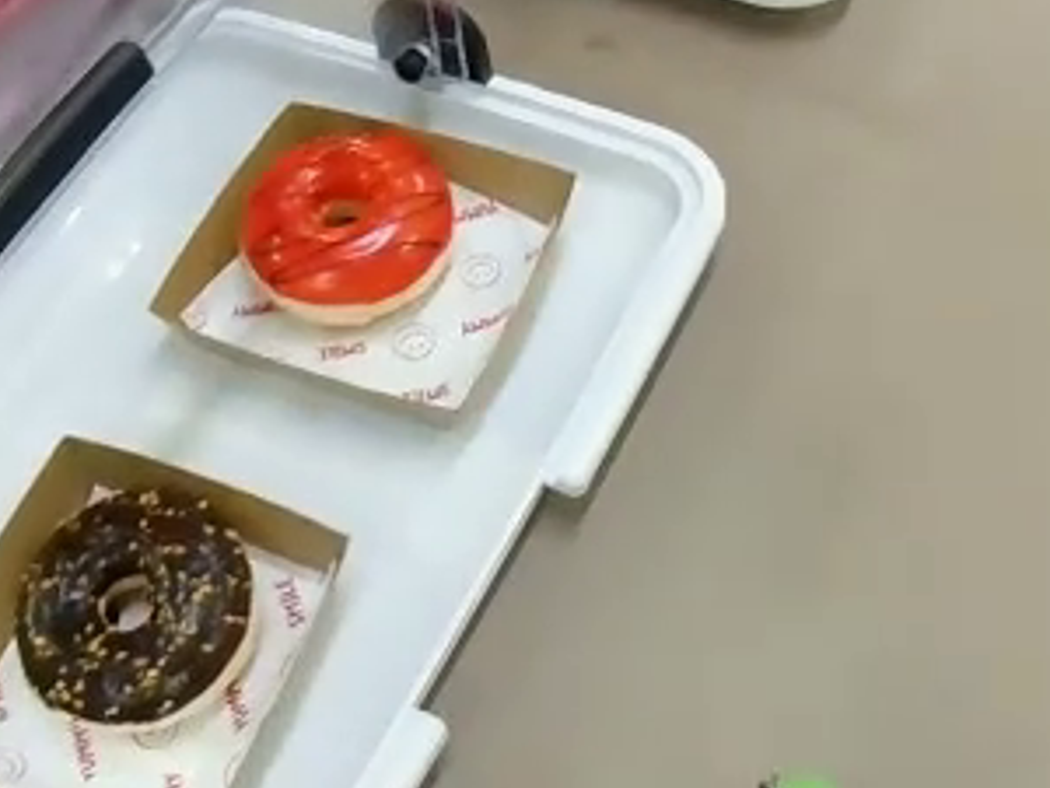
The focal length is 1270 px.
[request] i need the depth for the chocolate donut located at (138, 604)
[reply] From the viewpoint of this photo, the chocolate donut located at (138, 604) is 46.3 cm away.
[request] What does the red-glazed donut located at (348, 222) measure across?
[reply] The red-glazed donut located at (348, 222) measures 8.8 cm across.
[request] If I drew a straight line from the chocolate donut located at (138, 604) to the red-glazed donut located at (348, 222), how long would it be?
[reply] Measured point to point, the chocolate donut located at (138, 604) and the red-glazed donut located at (348, 222) are 18.3 cm apart.
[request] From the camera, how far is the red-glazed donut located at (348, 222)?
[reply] The red-glazed donut located at (348, 222) sits 52.7 cm from the camera.
